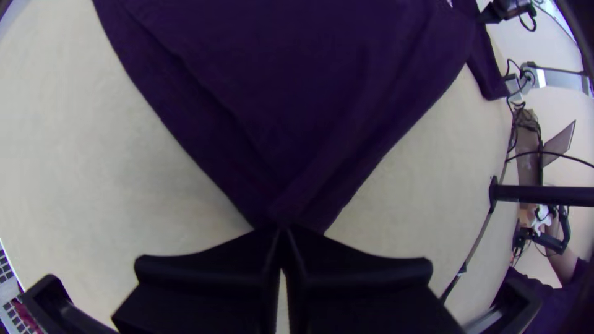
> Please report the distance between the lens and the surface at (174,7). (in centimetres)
11.6 cm
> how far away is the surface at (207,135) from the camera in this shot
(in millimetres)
126 mm
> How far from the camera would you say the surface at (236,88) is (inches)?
5.1 in
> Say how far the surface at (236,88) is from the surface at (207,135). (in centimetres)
3.7 cm
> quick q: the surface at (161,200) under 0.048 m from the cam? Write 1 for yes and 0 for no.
0
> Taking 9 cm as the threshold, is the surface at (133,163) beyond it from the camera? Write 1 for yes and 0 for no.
1
